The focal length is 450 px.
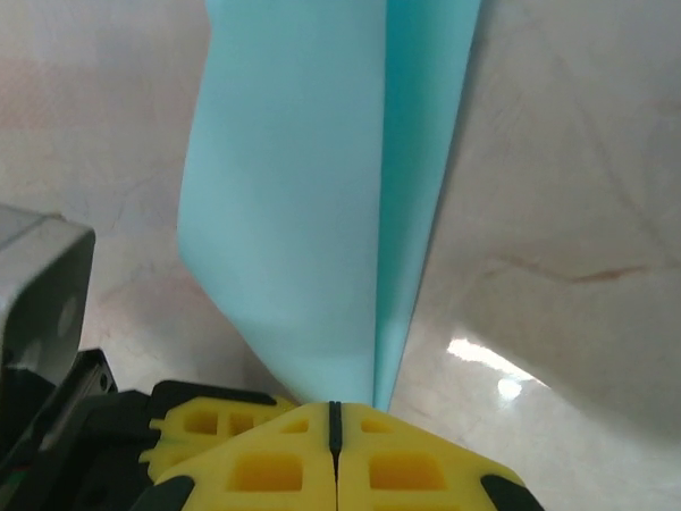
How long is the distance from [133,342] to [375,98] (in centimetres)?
18.9

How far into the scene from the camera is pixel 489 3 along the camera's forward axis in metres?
0.088

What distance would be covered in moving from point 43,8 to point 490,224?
23.1 cm

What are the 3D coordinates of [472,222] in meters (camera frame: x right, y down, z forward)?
(0.030, -0.008, 0.101)

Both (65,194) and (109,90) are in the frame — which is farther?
(65,194)

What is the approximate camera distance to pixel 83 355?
0.154m

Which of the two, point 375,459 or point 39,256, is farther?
point 39,256

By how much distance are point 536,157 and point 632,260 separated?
26mm

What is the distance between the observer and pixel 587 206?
3.39 inches

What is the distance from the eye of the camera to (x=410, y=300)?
0.116 metres

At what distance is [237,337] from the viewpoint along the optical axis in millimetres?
169

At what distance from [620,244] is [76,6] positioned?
22.0cm

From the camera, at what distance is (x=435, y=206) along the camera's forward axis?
105mm

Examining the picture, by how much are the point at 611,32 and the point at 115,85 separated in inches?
6.99

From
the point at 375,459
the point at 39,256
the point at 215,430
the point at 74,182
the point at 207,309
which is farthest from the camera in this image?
the point at 74,182

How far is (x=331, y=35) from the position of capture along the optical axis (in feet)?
0.342

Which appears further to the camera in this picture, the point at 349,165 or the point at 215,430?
the point at 215,430

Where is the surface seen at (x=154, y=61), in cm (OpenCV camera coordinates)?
(-6.8, -7.1, 16.1)

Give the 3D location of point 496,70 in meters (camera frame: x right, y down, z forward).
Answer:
(0.031, -0.037, 0.090)

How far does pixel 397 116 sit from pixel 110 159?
0.151 metres

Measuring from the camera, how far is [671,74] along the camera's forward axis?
0.243 feet

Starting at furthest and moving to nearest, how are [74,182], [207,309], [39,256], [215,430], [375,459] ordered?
[74,182]
[207,309]
[215,430]
[39,256]
[375,459]

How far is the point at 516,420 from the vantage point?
0.105 metres
